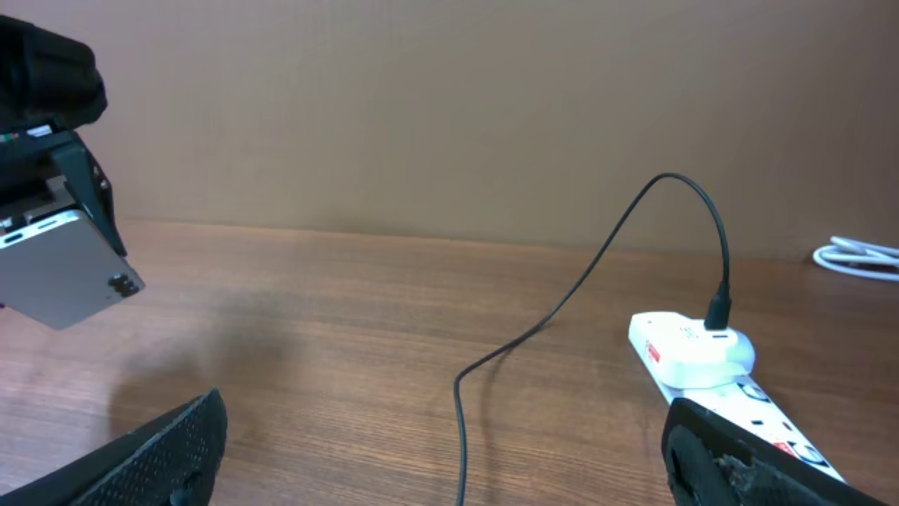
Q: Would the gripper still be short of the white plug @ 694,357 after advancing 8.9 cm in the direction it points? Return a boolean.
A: True
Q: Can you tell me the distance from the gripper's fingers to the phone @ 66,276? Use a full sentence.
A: The phone @ 66,276 is located 32.4 cm from the end effector's fingertips.
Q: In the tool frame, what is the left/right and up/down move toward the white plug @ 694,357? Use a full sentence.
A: The sideways and vertical offset from the gripper's axis to the white plug @ 694,357 is 17.3 cm to the right and 12.7 cm down.
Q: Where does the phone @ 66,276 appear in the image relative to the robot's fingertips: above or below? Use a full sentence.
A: The phone @ 66,276 appears above the robot's fingertips in the image.
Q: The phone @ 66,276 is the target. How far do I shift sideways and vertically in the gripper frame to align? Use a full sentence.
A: The in-plane displacement from the gripper axis to the phone @ 66,276 amounts to 25.2 cm to the left and 6.8 cm down.
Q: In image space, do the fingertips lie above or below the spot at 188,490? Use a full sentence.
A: The fingertips appear above the spot at 188,490 in the picture.
